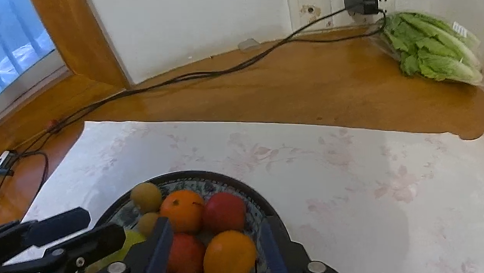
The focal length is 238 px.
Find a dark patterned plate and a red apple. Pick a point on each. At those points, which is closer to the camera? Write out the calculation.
Dark patterned plate: pixel (202, 174), depth ≈ 20.1 cm
Red apple: pixel (224, 211), depth ≈ 15.7 cm
Comparison: 15.7 < 20.1
Answer: red apple
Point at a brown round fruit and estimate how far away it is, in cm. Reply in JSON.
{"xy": [145, 195], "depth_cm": 18.3}
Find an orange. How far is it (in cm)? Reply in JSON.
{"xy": [181, 209], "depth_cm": 16.6}
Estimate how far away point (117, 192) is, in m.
0.240
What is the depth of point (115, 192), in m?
0.240
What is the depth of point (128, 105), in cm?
38.3
